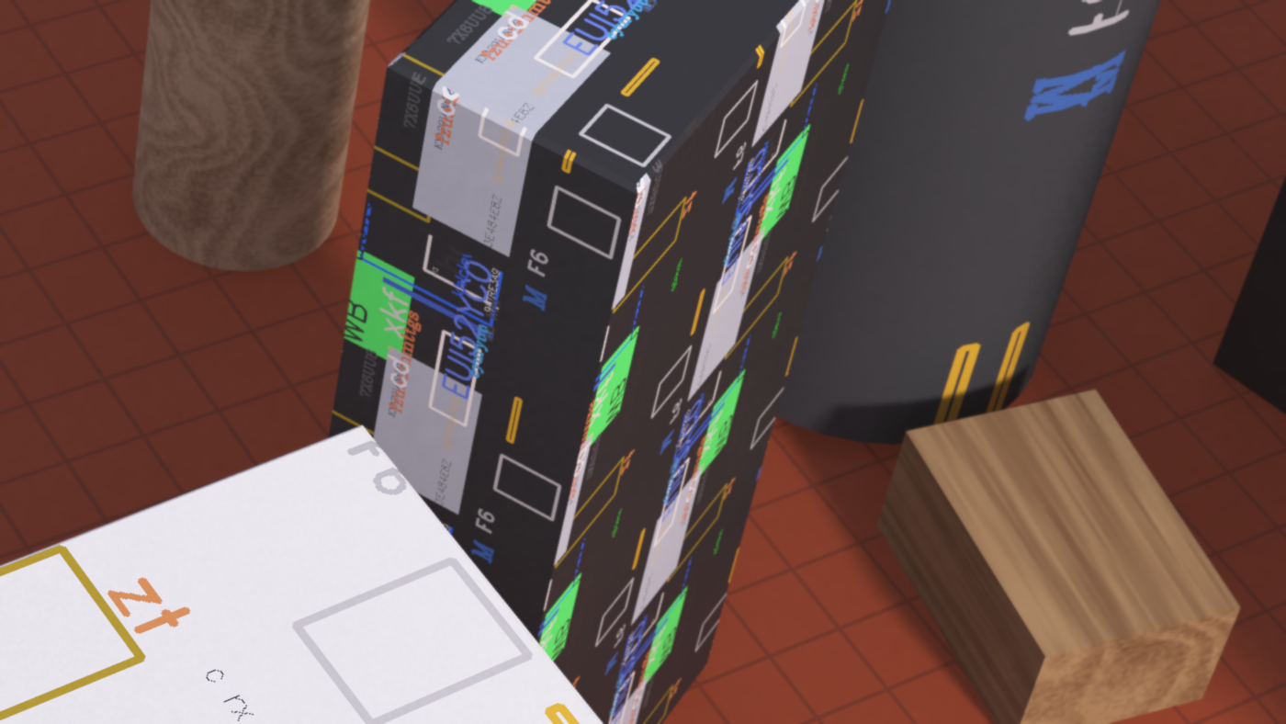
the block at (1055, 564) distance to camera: 0.672 m
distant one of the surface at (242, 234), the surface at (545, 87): the surface at (242, 234)
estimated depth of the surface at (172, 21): 0.690 m
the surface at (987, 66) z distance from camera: 0.647 m
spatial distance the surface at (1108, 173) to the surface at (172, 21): 0.204 m
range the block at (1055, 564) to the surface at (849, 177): 0.076 m
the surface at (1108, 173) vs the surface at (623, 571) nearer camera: the surface at (623, 571)
